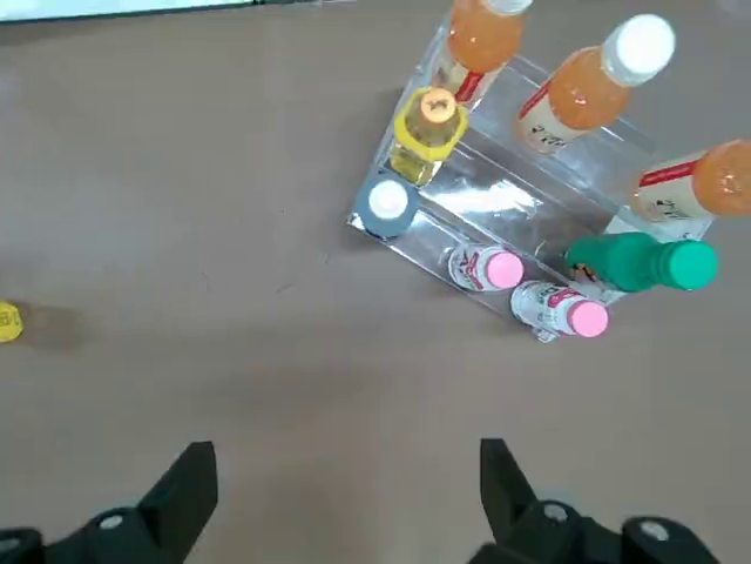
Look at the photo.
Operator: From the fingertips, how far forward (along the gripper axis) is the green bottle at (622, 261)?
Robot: 31.8 cm
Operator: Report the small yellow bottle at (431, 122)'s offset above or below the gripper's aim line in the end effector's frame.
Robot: 16.1 cm up
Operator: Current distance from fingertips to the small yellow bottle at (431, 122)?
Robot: 29.3 cm
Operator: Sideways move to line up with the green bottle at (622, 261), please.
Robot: 26.0 cm to the right
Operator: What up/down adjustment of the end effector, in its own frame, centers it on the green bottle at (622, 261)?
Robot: 4.1 cm up
